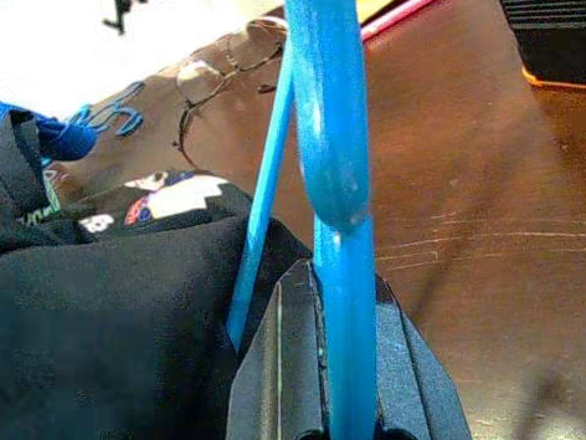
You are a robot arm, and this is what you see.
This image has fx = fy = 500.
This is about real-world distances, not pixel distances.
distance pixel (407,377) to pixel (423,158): 22.2 centimeters.
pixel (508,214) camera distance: 21.7 centimeters.
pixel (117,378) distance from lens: 10.1 centimeters.
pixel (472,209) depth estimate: 23.1 centimeters.
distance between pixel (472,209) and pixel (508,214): 1.8 centimeters.
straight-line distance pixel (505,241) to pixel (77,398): 17.2 centimeters.
